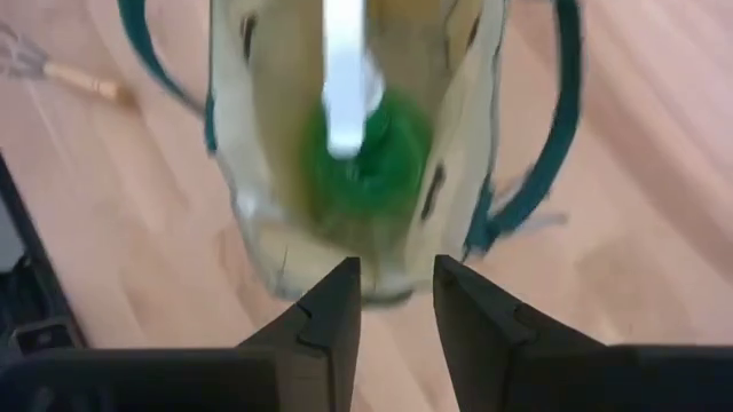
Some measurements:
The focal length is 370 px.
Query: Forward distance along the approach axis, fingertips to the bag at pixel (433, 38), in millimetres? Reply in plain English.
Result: The along-axis distance from the fingertips to the bag at pixel (433, 38) works out to 217 millimetres.
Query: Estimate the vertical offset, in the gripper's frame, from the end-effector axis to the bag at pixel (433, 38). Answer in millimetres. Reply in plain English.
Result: The gripper's vertical error to the bag at pixel (433, 38), expressed in its own frame, is 78 millimetres up.
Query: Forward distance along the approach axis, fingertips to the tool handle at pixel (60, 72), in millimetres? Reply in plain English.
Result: The along-axis distance from the fingertips to the tool handle at pixel (60, 72) works out to 262 millimetres.
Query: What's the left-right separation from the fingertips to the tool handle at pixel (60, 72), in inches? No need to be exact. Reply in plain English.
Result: The lateral shift required before the jaws line up with the tool handle at pixel (60, 72) is 11 inches to the left.
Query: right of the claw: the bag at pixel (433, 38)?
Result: Yes
